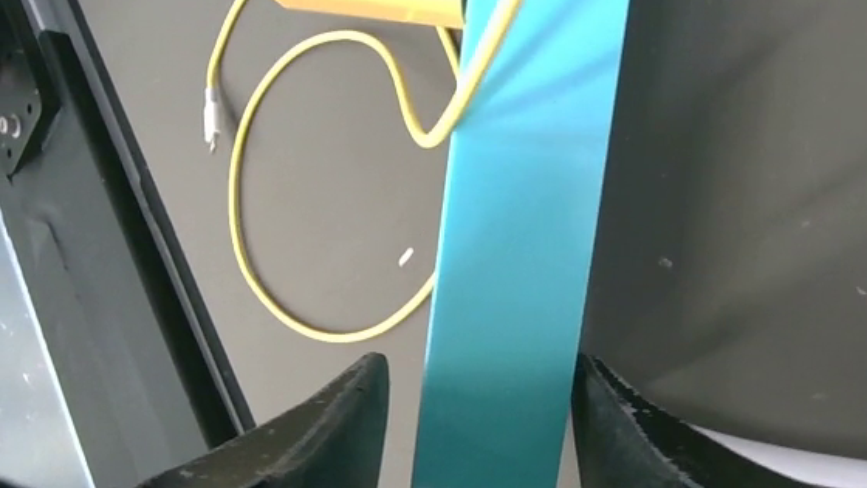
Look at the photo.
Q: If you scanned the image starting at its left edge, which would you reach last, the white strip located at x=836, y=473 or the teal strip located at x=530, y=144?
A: The white strip
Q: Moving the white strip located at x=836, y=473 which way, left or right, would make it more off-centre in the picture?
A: Right
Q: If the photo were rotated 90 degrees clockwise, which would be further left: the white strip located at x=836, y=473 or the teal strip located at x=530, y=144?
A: The white strip
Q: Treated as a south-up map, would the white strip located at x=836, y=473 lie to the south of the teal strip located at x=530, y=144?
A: No
